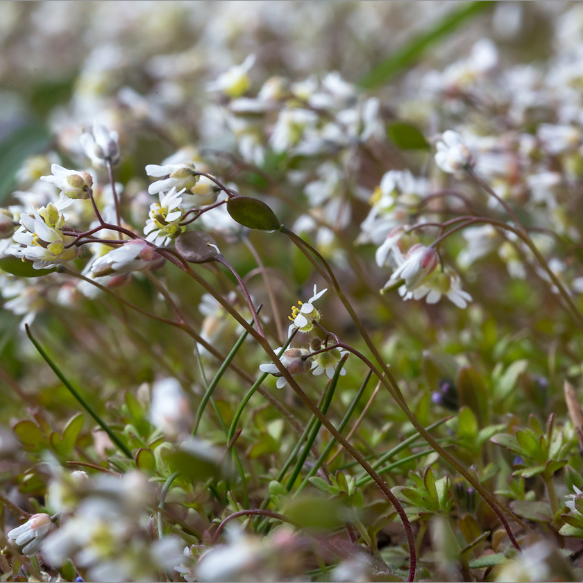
- At what distance from the camera does the green grass blade at 317,425 appear? Report lengths in mm. Return JSON.
- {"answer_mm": 80}
- What distance separates the white flower at 43,238 from the camera? Report lengths in mm. Return JSON.
- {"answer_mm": 74}
- For this image, determine the depth of the curved stem at 399,393. Report lengths in mm. Return JSON.
- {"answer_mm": 80}
- How far is it from the green grass blade at 317,425 over to the white flower at 43,238? Report lengths in mm. Return JSON.
- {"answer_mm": 25}
- At what distance from the camera does the spot at pixel 502,394 appear? Report lengths in mm. Return JSON.
- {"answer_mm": 99}
- Between the curved stem at 399,393 and the spot at pixel 32,440, how far is it? Report lengths in mm. Return JSON.
- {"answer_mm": 34}
